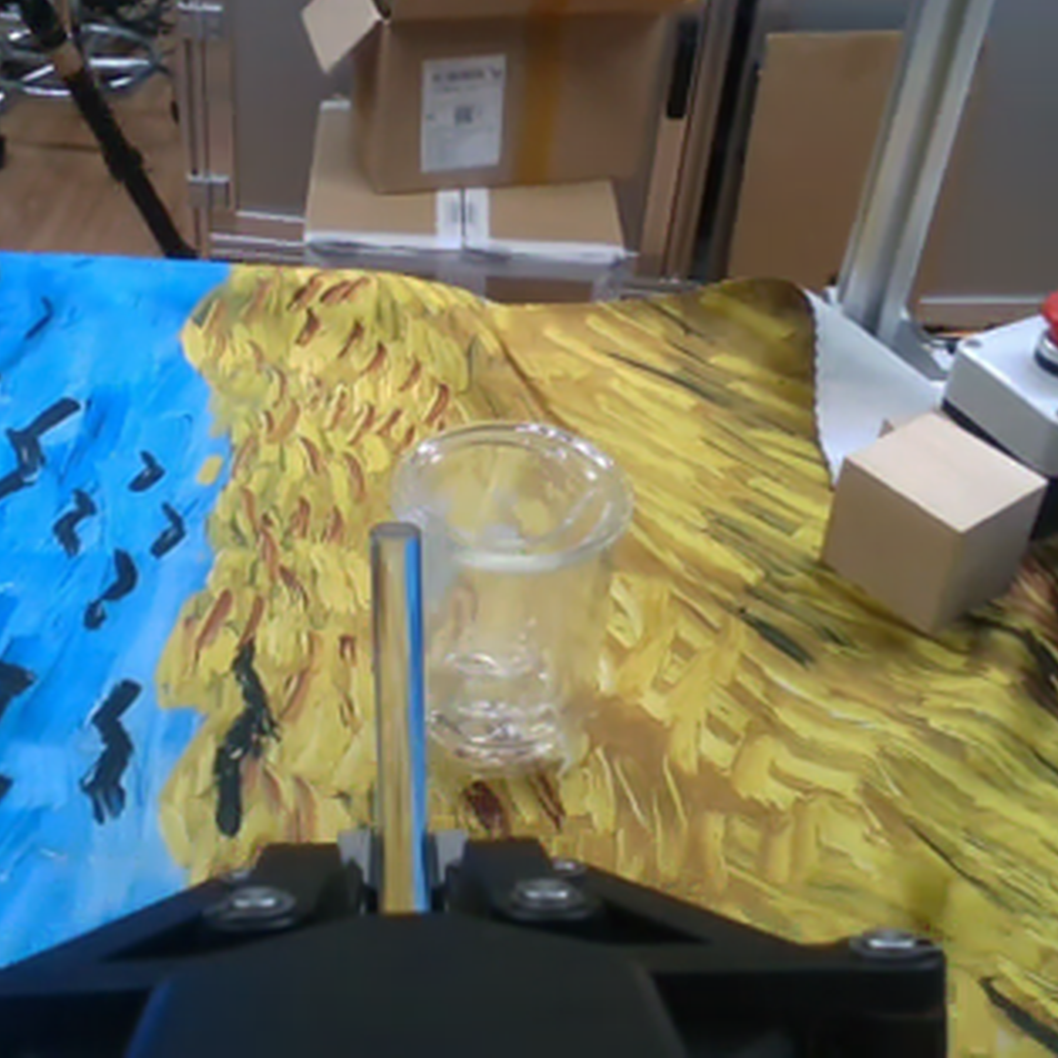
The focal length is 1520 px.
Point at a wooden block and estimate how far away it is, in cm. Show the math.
Pixel: (938, 500)
Edges: (844, 470), (1017, 575)
Apparent span = √((1017 − 844)² + (575 − 470)²) = 202 px
Actual span ≈ 8.9 cm
Distance from the camera = focal length × actual span ÷ apparent span = 1520 × 8.9 ÷ 202 = 67.0 cm
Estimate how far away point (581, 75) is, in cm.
185.4
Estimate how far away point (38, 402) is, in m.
0.738
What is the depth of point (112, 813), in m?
0.543
